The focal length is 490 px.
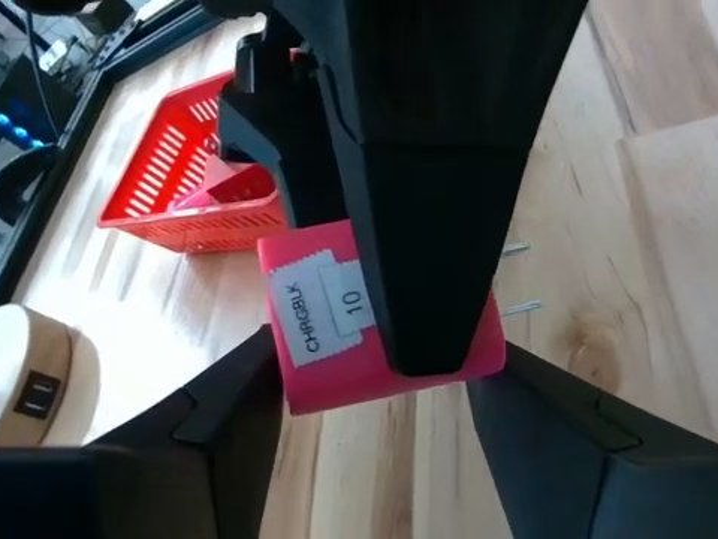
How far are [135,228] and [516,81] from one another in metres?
0.27

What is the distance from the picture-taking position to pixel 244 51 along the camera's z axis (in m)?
0.13

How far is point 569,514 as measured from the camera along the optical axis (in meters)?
0.07

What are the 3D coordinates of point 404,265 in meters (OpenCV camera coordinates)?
(0.007, -0.001, 0.072)

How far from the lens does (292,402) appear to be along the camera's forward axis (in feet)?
0.25

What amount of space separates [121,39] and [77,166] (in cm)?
18.9

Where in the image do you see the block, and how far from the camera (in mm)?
(323, 382), 77 mm

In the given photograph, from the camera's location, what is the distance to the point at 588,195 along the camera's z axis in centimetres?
20.7

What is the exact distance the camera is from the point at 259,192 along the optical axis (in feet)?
0.85

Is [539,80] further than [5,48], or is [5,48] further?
[5,48]

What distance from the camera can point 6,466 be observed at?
33 millimetres

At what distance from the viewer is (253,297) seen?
0.907 feet

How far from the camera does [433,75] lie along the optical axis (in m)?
0.06

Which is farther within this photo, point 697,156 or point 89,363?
point 89,363

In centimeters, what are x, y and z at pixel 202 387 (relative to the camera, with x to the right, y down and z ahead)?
(-2.5, 1.8, 7.4)

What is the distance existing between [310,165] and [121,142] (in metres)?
0.44

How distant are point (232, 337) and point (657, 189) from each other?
0.21 metres

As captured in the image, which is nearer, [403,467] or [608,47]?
[403,467]
